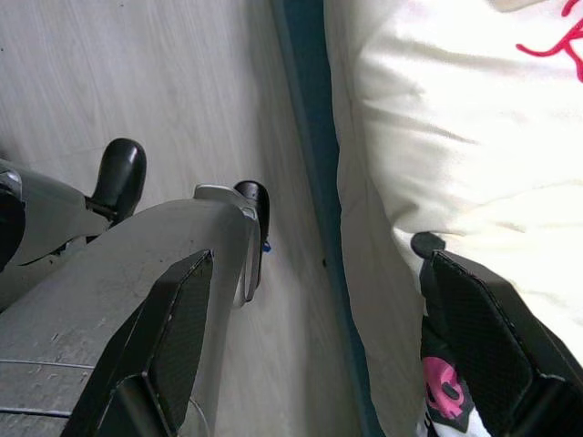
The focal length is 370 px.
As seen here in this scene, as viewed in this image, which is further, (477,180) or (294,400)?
(294,400)

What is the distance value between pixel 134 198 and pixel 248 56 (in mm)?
313

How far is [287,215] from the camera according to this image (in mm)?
679

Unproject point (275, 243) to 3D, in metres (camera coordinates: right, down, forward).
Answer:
(-0.028, 0.053, 0.682)

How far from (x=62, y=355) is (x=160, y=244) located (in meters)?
0.073

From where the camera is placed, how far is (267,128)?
649 mm

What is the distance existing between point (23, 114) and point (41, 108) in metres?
0.030

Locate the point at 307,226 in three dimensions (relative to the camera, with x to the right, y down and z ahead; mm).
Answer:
(30, 21, 680)

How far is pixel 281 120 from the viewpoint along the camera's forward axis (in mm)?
648

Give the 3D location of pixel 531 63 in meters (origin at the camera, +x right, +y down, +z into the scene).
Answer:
(0.121, -0.076, 0.185)

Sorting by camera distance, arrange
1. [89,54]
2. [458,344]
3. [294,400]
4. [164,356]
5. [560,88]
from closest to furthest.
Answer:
[164,356], [458,344], [560,88], [89,54], [294,400]

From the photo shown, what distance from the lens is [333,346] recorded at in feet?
2.470

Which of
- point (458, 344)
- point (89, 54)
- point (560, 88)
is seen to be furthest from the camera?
point (89, 54)

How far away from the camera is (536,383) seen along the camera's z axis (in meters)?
0.068

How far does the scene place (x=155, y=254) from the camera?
6.58 inches

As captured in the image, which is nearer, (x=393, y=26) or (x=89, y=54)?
(x=393, y=26)

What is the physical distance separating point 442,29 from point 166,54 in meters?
0.540

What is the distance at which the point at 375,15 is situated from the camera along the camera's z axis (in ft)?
0.638

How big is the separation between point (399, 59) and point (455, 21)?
3.2 cm

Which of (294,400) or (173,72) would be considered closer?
(173,72)

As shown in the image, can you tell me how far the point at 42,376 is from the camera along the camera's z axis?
10.6 cm

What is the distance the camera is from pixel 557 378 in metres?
0.066

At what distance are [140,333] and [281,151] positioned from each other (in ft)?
1.976
